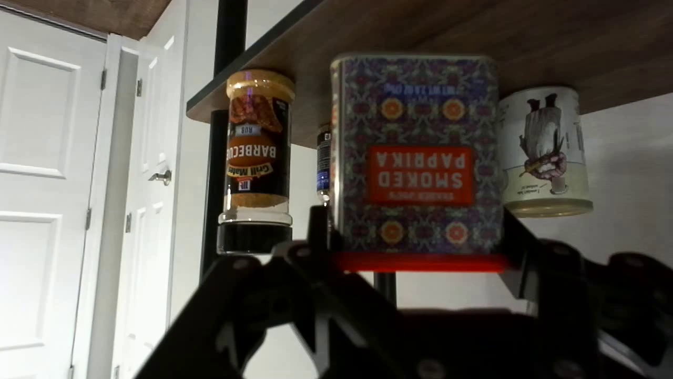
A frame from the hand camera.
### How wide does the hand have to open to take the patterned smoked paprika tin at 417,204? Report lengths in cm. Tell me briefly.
To fit around the patterned smoked paprika tin at 417,204, the fingers should spread 5.9 centimeters.

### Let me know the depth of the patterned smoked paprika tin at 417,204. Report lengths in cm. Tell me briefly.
The patterned smoked paprika tin at 417,204 lies at roughly 13.6 centimeters from the camera.

